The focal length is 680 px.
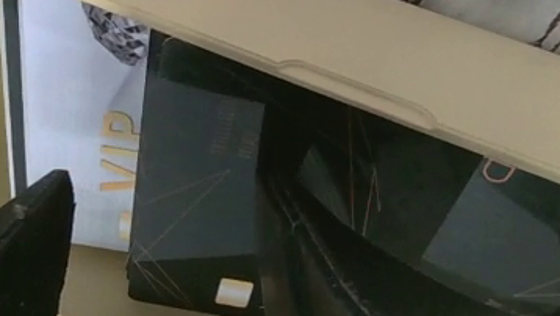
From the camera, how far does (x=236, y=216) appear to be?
15.8 cm

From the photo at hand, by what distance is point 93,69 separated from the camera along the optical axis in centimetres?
14.2

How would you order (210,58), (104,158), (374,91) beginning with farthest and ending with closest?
(104,158) > (210,58) > (374,91)

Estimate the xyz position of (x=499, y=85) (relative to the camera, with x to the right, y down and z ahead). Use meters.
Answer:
(0.036, -0.012, 0.117)

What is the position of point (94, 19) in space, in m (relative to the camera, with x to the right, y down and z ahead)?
(-0.038, -0.028, 0.133)

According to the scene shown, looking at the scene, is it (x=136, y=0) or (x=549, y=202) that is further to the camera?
(x=549, y=202)

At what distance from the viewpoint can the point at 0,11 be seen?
0.138 meters

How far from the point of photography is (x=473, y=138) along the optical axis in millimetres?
104

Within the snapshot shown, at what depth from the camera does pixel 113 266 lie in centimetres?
18.1

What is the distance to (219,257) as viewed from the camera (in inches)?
6.56

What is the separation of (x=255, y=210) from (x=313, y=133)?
0.076 feet

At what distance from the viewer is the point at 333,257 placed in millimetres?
97

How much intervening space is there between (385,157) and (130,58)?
0.184 feet

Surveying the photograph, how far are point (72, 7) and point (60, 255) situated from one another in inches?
1.97

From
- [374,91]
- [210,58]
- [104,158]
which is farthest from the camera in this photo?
[104,158]

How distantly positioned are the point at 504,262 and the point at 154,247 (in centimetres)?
8.1

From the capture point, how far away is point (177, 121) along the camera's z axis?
0.144 m

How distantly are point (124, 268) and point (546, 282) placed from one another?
0.102 meters

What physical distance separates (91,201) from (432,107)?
9.7 centimetres

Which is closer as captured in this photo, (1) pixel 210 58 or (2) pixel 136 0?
(2) pixel 136 0

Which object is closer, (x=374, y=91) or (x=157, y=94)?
(x=374, y=91)

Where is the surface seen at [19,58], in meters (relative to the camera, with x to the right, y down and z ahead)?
(-0.059, -0.022, 0.145)

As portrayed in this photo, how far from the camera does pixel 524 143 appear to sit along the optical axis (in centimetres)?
10.6
